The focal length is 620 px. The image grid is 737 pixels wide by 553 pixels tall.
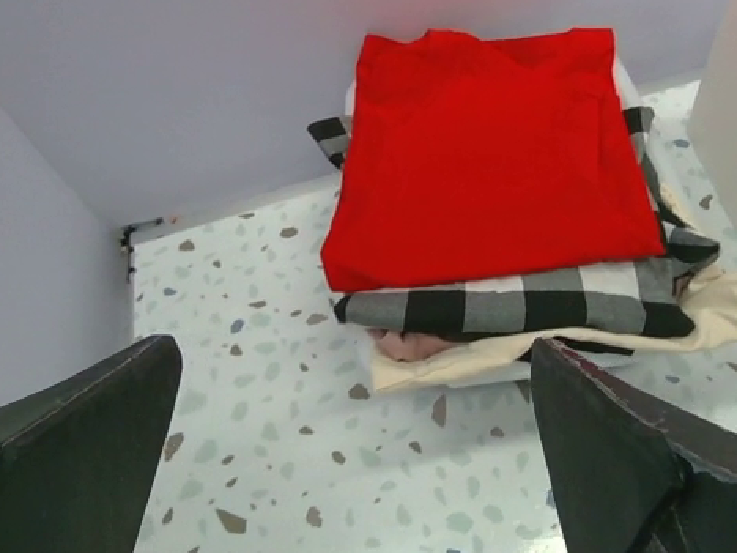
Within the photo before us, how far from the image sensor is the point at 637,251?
0.40 meters

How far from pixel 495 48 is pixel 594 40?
3.71 inches

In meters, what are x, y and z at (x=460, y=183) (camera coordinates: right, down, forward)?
(0.076, -0.076, 0.499)

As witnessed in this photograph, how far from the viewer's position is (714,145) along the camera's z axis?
1.893 ft

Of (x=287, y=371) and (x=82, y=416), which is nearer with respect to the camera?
(x=82, y=416)

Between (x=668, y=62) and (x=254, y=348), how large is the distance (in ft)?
1.84

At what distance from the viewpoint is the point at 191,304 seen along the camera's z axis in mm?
637

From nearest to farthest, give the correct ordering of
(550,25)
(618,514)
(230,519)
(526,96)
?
1. (618,514)
2. (230,519)
3. (526,96)
4. (550,25)

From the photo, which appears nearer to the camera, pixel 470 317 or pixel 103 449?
pixel 103 449

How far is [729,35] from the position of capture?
515 millimetres

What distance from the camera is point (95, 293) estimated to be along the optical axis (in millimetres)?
655

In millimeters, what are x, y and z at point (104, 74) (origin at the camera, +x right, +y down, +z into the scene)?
(-246, -188, 568)

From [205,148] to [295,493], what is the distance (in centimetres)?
36.6

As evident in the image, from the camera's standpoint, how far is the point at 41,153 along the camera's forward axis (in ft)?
2.04

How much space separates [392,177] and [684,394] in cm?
29.9

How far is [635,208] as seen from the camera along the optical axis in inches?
16.80

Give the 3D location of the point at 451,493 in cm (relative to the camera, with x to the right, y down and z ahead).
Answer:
(6.6, 17.1, 48.9)

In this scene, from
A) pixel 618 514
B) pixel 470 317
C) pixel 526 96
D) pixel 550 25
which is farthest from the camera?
pixel 550 25

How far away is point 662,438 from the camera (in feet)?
0.28

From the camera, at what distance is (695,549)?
2.84 inches

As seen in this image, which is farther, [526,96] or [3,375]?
[526,96]

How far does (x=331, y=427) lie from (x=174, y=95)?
13.88 inches

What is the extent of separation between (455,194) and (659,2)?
343 mm
